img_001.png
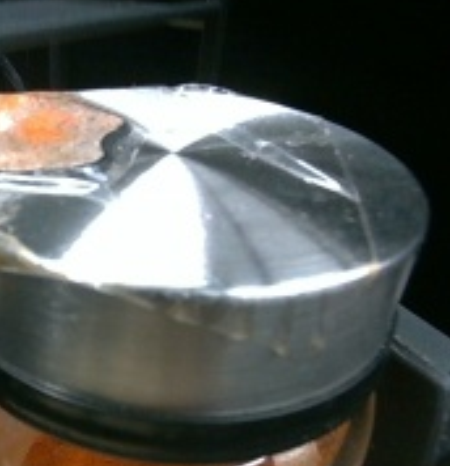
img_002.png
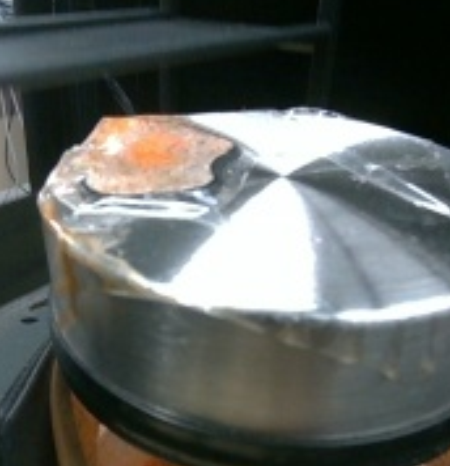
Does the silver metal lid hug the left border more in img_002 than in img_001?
no
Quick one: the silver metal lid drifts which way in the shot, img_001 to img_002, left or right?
right
